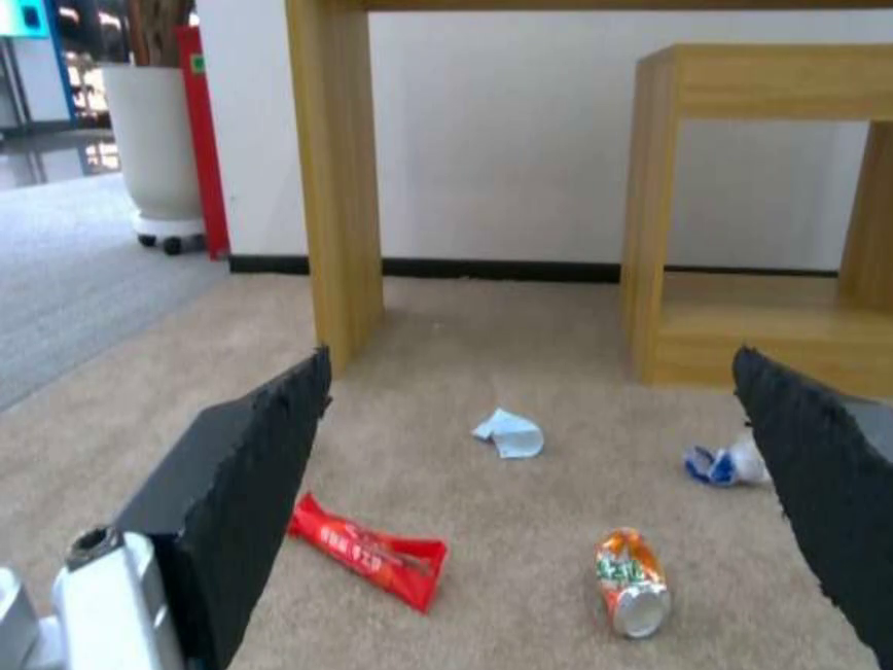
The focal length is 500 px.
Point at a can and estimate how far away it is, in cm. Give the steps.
Pixel: (630, 584)
Edge pixels: (601, 592), (662, 574)
Size in the image = √((662 - 601)² + (592 - 574)²) = 64 px
Actual size ≈ 7.4 cm
Distance = focal length × actual size / size in the image = 500 × 7.4 / 64 = 57.8 cm
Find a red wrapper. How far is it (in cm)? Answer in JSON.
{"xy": [368, 547], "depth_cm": 59.7}
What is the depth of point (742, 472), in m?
0.728
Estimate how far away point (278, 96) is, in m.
1.473
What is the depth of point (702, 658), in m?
0.519
